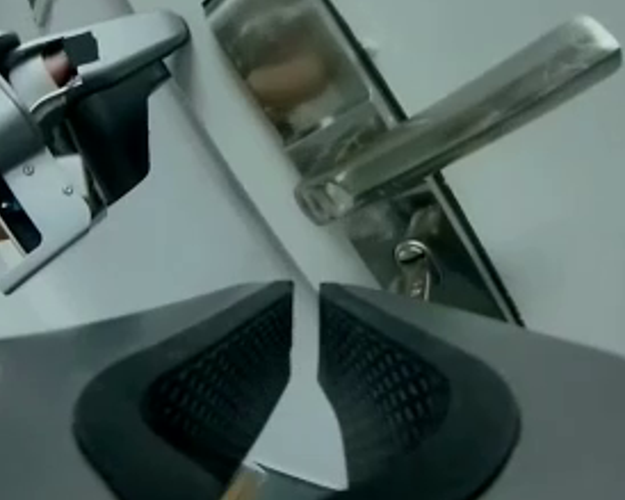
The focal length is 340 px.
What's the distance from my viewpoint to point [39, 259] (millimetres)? 148 mm
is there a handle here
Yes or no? yes
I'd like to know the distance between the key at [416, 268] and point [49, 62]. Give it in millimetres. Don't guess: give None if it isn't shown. 243 mm
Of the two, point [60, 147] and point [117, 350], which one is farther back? point [60, 147]
